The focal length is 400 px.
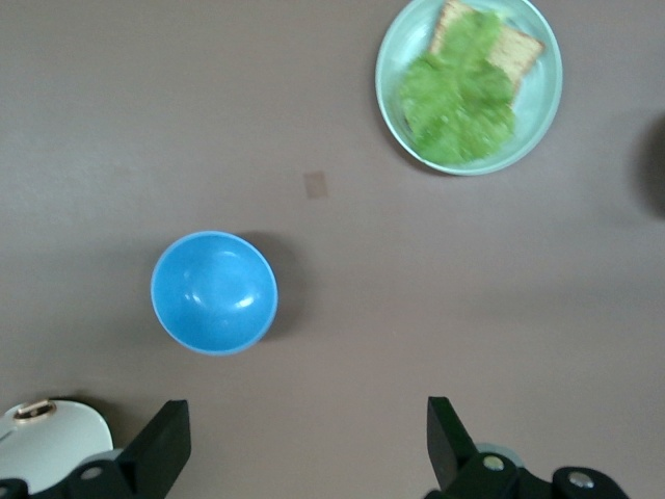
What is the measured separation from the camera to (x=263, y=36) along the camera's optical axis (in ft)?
1.45

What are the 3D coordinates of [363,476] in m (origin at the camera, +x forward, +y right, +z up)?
(0.518, 0.035, -0.288)

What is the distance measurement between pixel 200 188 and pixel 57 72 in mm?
200

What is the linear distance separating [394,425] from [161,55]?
1.698 feet

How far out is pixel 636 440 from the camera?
0.51 meters

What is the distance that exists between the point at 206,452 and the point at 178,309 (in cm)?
20.3

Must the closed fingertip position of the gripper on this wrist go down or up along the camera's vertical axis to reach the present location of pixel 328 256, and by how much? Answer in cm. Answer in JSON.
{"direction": "up", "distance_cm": 6.0}

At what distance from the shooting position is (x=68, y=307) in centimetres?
48.4

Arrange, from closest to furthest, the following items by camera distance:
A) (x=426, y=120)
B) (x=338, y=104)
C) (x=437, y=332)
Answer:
(x=426, y=120) → (x=338, y=104) → (x=437, y=332)

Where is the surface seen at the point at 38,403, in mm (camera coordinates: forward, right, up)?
(461, -343, -173)

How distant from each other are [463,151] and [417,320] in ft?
0.67

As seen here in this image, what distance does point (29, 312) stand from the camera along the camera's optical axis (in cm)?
48.4

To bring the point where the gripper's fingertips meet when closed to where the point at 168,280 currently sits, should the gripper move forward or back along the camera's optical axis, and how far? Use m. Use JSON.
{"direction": "forward", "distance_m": 0.274}

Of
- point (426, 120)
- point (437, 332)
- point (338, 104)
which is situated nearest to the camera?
point (426, 120)

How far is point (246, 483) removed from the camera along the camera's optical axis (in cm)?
51.8

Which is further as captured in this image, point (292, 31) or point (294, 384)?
point (294, 384)

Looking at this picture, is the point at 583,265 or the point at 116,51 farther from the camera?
the point at 583,265

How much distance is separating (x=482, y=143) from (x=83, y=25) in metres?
0.46

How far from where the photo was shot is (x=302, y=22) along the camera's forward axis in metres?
0.44

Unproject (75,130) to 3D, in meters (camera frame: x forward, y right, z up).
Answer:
(0.455, -0.297, 0.141)

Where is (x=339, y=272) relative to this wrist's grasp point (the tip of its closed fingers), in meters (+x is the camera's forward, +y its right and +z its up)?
(0.317, 0.015, 0.040)

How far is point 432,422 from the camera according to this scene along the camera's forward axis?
13.9cm

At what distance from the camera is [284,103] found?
453mm

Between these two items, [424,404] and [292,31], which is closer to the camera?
[292,31]

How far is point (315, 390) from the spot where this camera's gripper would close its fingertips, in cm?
35.4

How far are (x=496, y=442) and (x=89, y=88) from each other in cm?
64.8

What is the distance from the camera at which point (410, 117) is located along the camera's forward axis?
423mm
